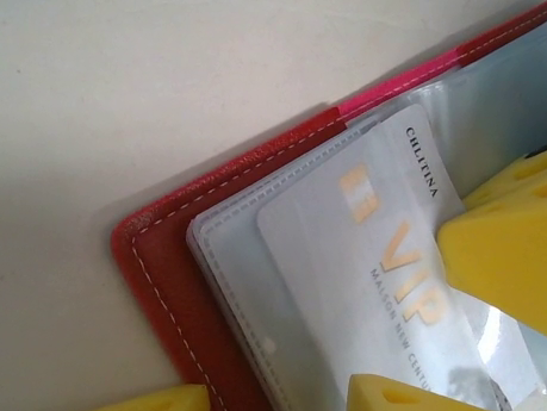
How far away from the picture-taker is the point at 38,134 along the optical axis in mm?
73

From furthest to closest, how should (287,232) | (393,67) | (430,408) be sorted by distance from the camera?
(393,67)
(287,232)
(430,408)

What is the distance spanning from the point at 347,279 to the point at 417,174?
32 millimetres

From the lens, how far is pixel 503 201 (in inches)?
4.22

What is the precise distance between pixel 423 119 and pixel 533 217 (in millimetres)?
34

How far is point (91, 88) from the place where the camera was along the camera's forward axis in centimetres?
7.7

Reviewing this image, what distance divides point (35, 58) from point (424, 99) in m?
0.088

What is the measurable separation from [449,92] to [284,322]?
0.247 feet

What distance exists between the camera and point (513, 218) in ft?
0.322

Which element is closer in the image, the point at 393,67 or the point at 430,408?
the point at 430,408

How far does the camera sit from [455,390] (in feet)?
0.382

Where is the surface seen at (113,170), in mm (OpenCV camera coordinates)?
(-27, -6, 79)

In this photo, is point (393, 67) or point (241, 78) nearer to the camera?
point (241, 78)

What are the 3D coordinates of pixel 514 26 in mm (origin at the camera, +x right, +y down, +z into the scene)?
(70, -52, 139)

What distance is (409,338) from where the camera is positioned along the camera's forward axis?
109mm

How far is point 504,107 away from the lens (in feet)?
0.447

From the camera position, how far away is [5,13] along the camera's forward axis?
0.071 metres
